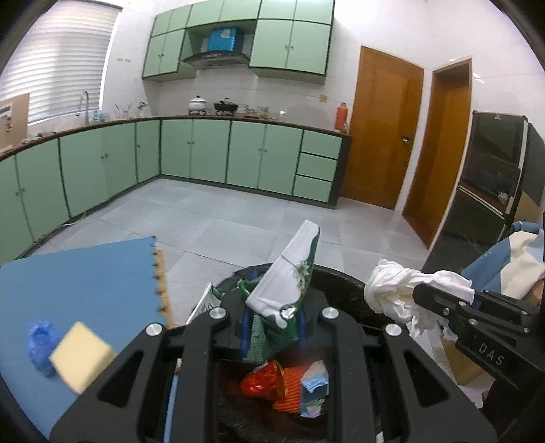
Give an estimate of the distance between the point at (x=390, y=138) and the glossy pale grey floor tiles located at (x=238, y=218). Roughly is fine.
approx. 2.1 meters

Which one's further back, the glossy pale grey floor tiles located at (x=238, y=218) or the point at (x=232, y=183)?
the point at (x=232, y=183)

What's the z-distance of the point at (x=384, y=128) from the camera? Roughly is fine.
approx. 2.1 meters

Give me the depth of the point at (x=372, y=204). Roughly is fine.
approx. 2.5 meters

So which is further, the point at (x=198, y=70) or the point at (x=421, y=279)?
the point at (x=198, y=70)

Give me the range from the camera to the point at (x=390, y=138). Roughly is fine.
approx. 2.2 meters

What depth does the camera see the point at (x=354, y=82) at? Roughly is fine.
approx. 1.9 meters

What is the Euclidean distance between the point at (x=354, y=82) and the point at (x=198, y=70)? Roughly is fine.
approx. 2.0 meters

